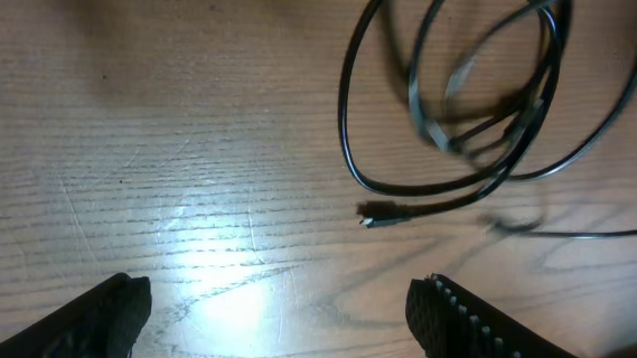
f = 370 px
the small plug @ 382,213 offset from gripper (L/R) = 7 centimetres to the right.
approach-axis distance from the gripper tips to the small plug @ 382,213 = 13 centimetres.
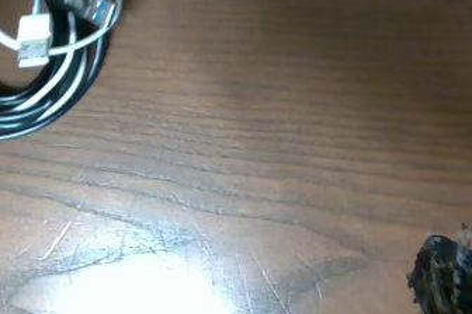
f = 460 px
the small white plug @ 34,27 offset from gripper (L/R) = 7 centimetres to the left.
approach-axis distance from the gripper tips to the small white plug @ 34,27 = 14 centimetres.
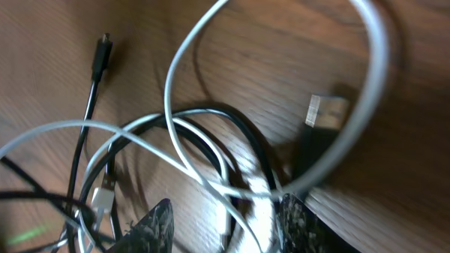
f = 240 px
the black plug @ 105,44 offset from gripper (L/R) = 8 centimetres to the left.
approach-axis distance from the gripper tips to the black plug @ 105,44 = 9 centimetres.
